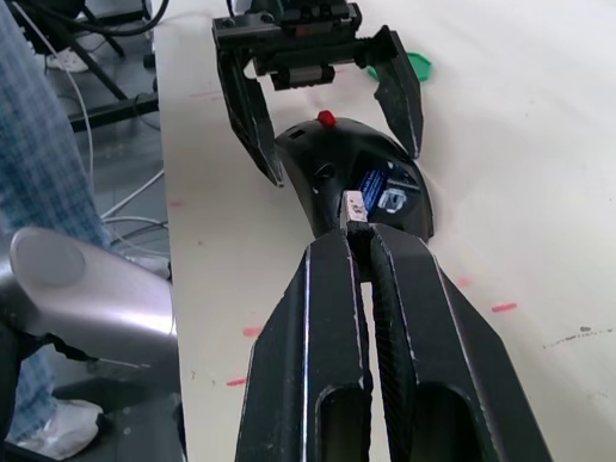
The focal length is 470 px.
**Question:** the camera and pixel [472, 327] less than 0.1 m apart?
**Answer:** yes

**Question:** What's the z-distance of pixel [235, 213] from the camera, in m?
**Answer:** 0.247 m

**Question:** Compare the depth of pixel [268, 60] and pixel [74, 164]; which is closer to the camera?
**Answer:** pixel [268, 60]

